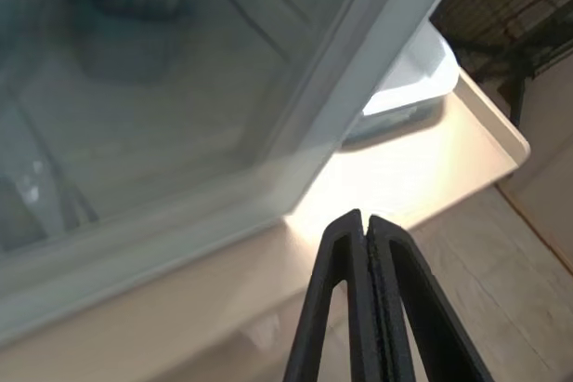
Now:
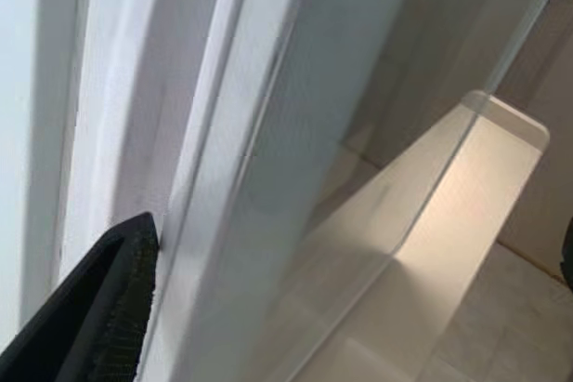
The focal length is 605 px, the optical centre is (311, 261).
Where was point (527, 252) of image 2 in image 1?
[567, 259]
